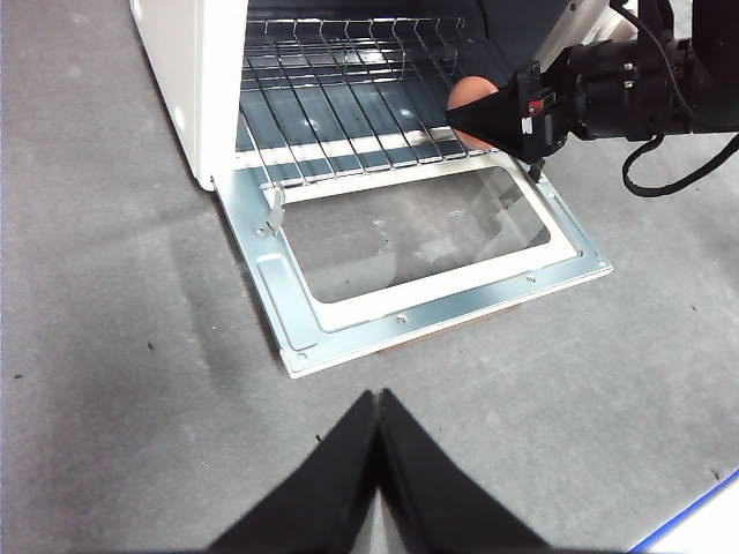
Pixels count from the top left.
How far sideways must you move the gripper to be aligned with the egg?

7.6 cm right

How much approach distance remains between the fingertips and the egg?

approx. 36.4 cm

For alignment with the egg, how much vertical motion in the tool frame does the gripper need?

6.5 cm up

